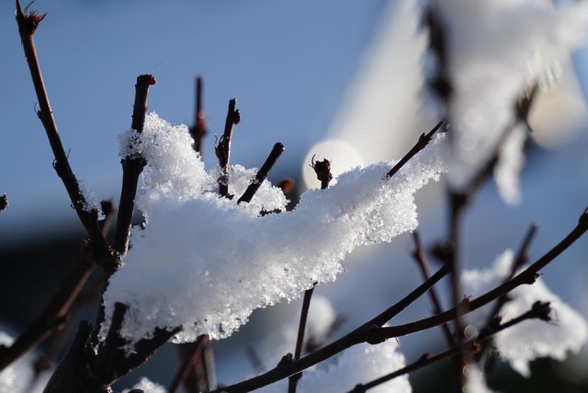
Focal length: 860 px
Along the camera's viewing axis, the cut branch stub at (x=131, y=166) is 30.7 cm out.
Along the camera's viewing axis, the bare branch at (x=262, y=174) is 32.2 cm out.
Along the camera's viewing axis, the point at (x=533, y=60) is 23.8 cm out.
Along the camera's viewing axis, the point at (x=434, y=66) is 22.0 cm out.
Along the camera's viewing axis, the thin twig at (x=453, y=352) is 33.7 cm out.
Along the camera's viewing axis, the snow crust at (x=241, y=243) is 29.4 cm out.
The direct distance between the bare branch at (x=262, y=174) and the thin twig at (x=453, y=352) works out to 10.3 cm.
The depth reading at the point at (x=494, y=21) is 23.2 cm.
